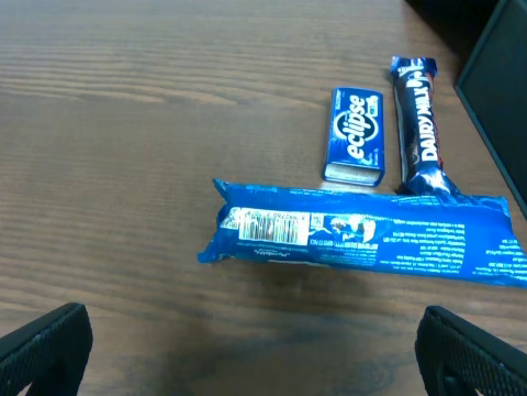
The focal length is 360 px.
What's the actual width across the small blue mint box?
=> 37 millimeters
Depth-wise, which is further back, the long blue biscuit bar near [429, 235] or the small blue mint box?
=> the small blue mint box
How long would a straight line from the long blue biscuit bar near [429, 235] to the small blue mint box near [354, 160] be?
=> 72 millimeters
